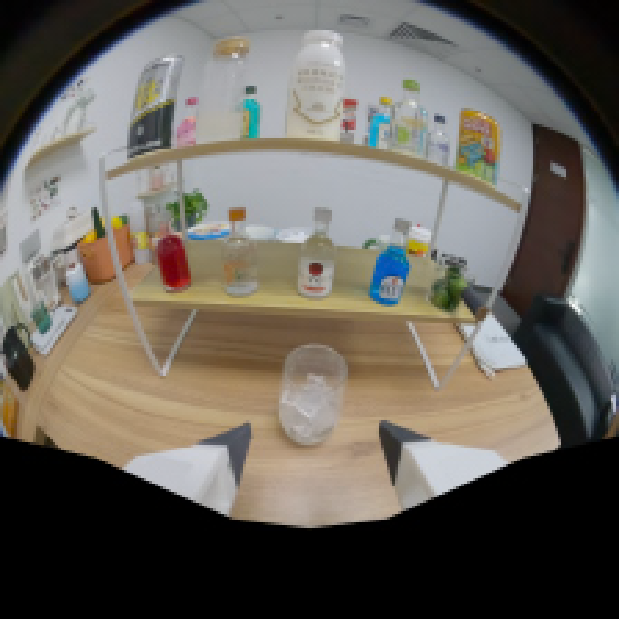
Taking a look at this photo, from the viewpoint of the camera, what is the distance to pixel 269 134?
1.515 meters

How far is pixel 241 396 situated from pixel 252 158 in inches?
75.46

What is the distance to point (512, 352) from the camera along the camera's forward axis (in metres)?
0.425

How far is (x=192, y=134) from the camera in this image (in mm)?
238

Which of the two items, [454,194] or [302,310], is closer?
[302,310]

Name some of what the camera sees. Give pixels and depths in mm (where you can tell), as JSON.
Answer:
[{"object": "blue bottle", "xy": [391, 272], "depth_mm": 252}, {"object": "green jar", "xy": [449, 286], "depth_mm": 257}, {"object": "red label", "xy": [316, 261], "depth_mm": 244}, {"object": "clear glass tumbler", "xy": [313, 393]}, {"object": "orange cap", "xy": [236, 214], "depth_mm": 222}, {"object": "dark chair", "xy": [573, 352]}]

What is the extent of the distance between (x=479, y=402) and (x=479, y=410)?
0.019 m

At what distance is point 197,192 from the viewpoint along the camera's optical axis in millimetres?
1232

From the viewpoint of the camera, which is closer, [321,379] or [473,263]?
[321,379]

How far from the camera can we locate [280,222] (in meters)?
1.976

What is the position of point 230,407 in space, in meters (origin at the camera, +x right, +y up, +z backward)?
(-0.114, -0.140, -0.319)

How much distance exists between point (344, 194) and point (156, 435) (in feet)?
6.619

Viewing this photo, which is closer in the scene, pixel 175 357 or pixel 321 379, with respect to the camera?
pixel 321 379

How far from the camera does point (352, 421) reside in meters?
0.318

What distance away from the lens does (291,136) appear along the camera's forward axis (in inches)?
6.82

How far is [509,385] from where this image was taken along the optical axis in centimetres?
36.2

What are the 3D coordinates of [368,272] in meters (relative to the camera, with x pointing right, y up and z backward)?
(0.087, 0.058, -0.346)

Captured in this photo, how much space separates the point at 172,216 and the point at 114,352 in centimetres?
112.2
